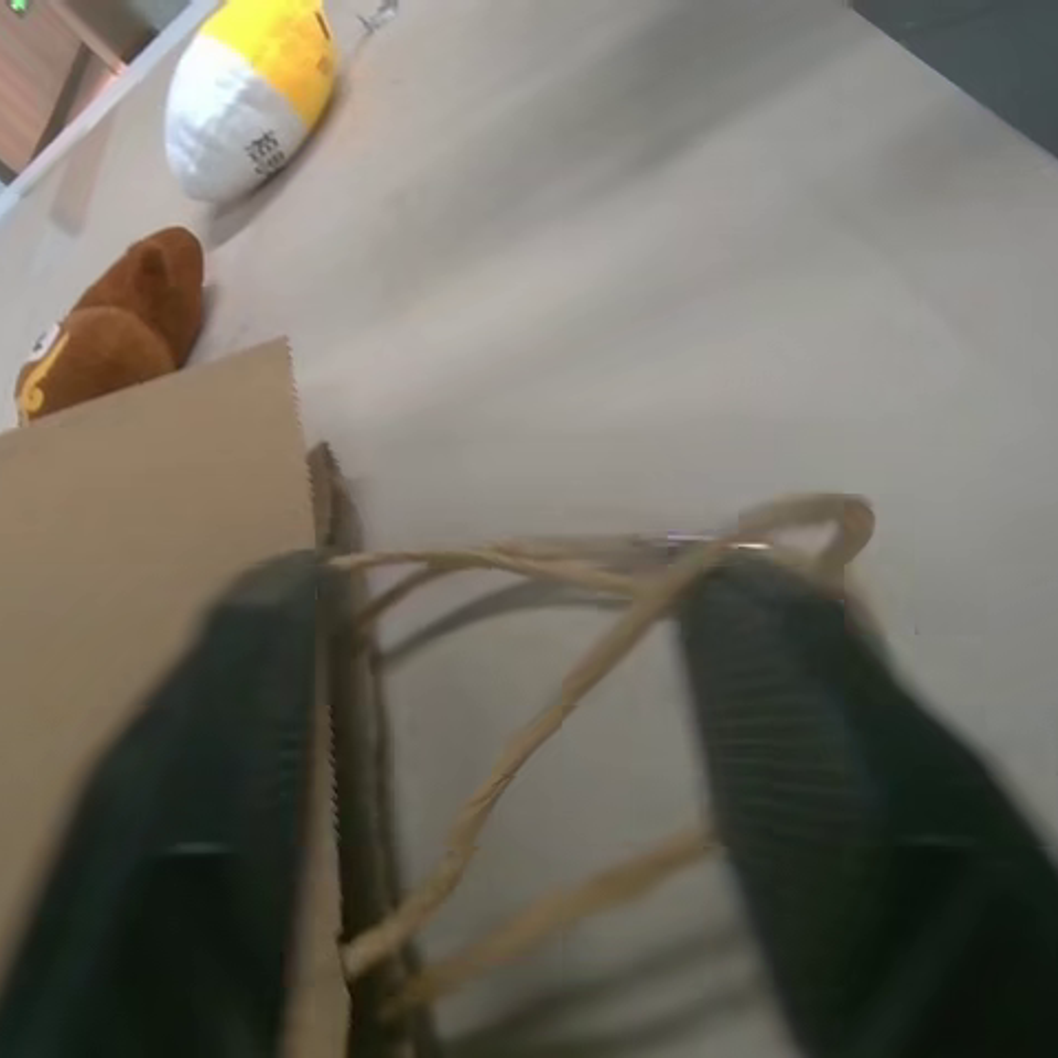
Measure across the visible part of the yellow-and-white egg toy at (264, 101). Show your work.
True size ≈ 6.4 cm
Opposite edges: (168, 101), (325, 101)
Size in pixels = 325 - 168 = 157 px
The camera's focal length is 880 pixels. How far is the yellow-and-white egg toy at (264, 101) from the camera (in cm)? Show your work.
Distance from the camera = focal length · true size / size in pixels = 880 · 6.4 / 157 = 35.9 cm
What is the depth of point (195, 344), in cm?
34.2
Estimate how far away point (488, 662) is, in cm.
17.0
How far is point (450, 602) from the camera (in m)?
0.184
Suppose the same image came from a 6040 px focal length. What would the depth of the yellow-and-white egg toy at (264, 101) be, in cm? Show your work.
Distance from the camera = focal length · true size / size in pixels = 6040 · 6.4 / 157 = 246.2 cm
